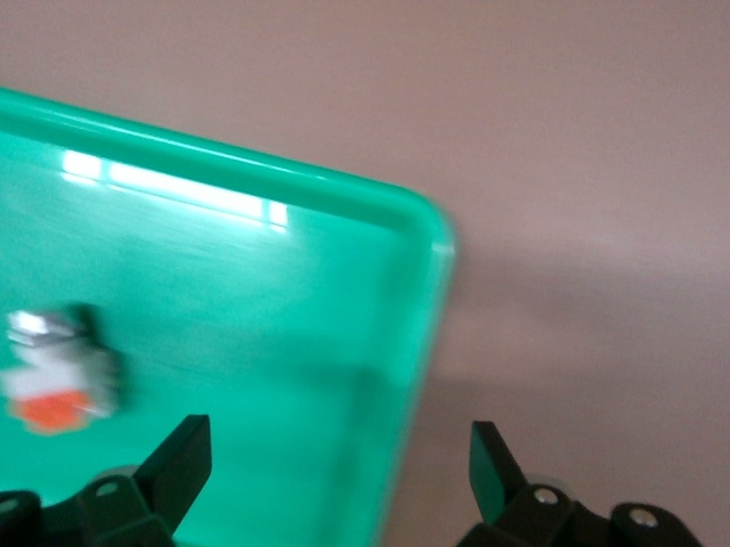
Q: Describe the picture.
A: A green tray with a small, blurry white, orange and silver object sits on a plain pinkish-brown surface, with two black gripper fingers at the bottom edge.
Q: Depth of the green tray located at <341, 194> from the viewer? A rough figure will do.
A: 0.22 meters.
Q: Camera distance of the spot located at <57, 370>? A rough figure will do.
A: 0.22 meters.
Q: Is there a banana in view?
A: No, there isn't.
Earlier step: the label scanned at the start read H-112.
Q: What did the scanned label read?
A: H-112
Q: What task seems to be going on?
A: Possibly picking or placing a small object
